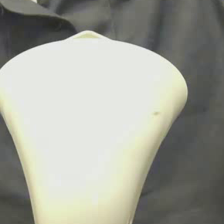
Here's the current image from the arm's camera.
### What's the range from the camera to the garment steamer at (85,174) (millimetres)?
93 mm.

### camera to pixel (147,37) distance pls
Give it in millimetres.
245 mm.

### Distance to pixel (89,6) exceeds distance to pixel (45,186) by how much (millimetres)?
131 mm.

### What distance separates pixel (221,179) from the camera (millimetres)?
298 mm.

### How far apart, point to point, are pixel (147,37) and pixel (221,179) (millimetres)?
222 mm.

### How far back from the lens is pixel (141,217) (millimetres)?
284 mm.

